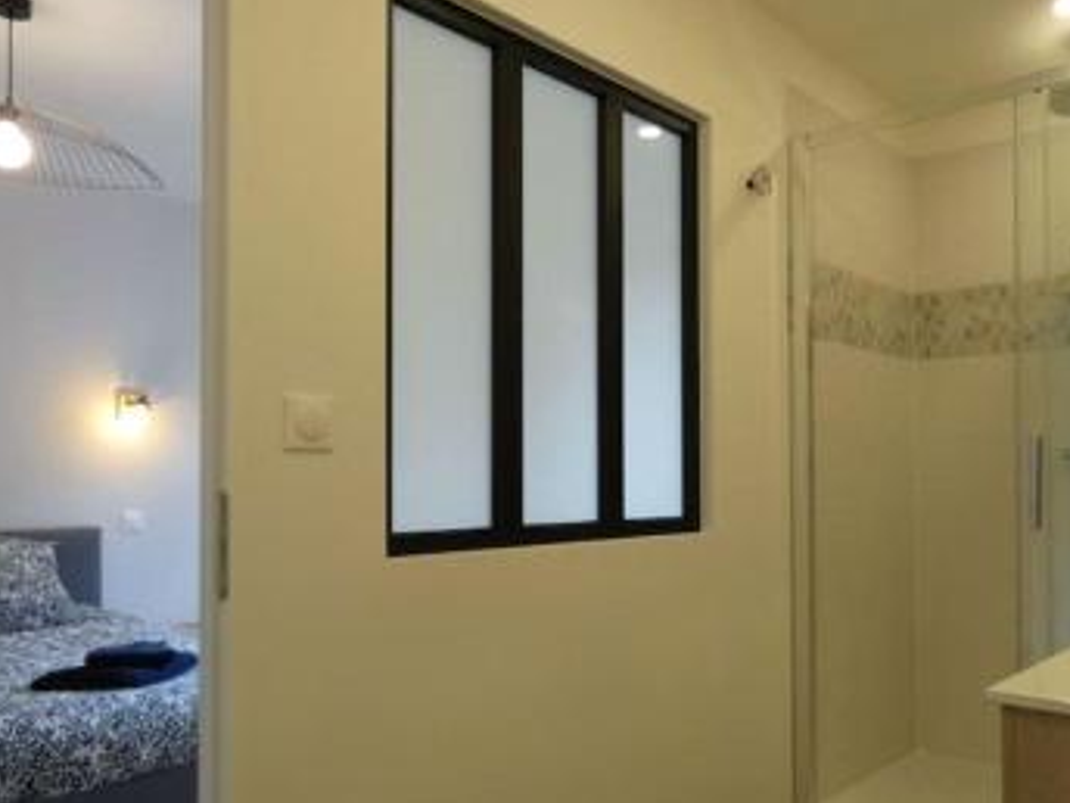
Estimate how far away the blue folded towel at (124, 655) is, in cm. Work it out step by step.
Endpoints: (86, 654), (176, 654)
Real size ~ 27.9 cm
Size in the image = 176 - 86 = 90 px
Focal length ~ 930 px
Depth = focal length * real size / size in the image = 930 * 27.9 / 90 = 288.3 cm
